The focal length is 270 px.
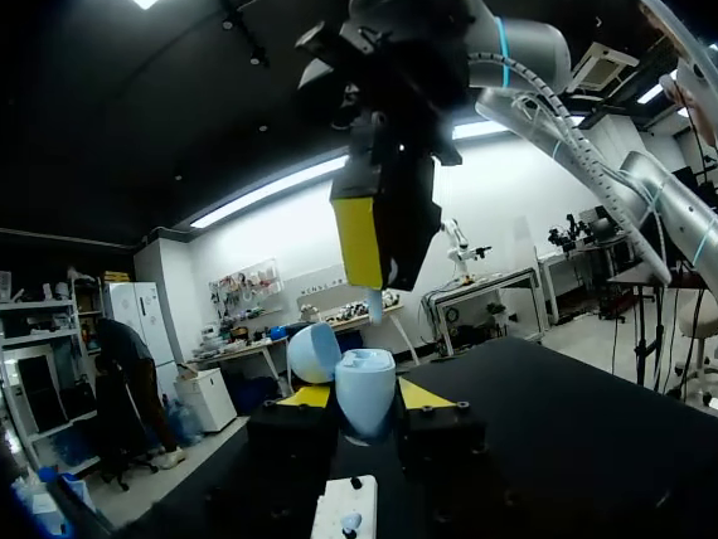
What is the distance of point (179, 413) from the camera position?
6.116 feet

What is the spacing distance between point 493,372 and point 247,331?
3414 millimetres

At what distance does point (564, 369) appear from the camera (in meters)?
0.32

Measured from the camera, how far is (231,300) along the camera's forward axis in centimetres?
341.0

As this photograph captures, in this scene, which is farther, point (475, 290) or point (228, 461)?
point (475, 290)

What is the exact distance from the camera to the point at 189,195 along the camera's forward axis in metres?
3.27

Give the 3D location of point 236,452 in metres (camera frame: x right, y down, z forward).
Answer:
(-0.235, 0.338, 0.371)

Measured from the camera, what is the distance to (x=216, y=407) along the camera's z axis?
218.5cm

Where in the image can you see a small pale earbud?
(374, 302)

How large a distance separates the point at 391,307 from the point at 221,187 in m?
2.76

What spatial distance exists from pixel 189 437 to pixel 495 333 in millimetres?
3335

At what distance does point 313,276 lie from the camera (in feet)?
10.66

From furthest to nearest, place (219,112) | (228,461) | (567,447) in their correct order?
(219,112) > (228,461) > (567,447)

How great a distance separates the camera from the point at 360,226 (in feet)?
0.34

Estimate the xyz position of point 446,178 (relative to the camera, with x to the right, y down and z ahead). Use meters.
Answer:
(1.091, -1.162, 3.092)

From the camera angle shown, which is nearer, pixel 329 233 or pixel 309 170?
pixel 309 170

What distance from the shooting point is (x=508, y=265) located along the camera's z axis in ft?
9.25

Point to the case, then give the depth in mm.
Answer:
[367,392], 106 mm

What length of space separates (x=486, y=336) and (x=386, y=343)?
3.680 ft
